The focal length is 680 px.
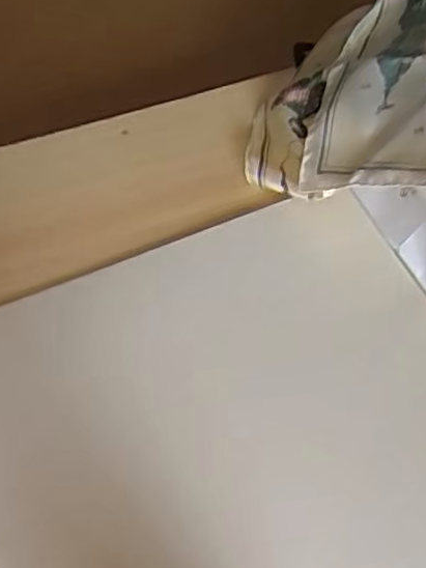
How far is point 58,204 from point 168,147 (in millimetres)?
130

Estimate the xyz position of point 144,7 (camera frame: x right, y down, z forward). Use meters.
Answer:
(-0.105, -0.414, 1.108)

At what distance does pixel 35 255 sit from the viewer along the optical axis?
61.4 centimetres

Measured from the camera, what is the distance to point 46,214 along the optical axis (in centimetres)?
63.3

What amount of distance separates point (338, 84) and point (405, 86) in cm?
6.4

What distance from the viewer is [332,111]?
0.634 metres

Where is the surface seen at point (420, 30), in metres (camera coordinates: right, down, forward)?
(0.183, -0.220, 0.644)

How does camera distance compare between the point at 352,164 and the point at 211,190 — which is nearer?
the point at 352,164

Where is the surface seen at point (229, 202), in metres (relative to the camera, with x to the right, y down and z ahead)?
(0.015, -0.074, 0.658)

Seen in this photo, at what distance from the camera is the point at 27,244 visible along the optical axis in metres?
0.620

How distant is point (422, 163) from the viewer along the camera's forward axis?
567mm

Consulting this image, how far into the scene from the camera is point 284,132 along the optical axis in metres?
0.674

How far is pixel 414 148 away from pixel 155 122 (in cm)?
26.9

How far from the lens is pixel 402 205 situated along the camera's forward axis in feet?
2.060

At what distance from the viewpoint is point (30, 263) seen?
610 millimetres

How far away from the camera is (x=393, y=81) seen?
617mm

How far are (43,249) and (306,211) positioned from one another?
0.239 metres

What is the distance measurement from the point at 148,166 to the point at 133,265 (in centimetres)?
12.2

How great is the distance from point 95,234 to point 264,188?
0.162 metres
